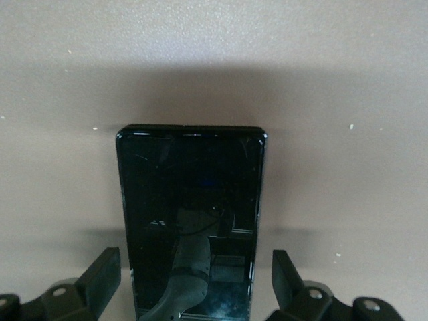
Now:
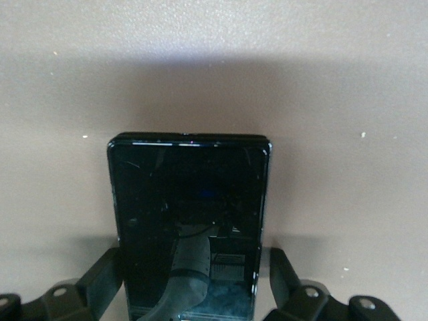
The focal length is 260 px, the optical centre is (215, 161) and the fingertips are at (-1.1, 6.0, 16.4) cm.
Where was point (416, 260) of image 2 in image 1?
[403, 248]
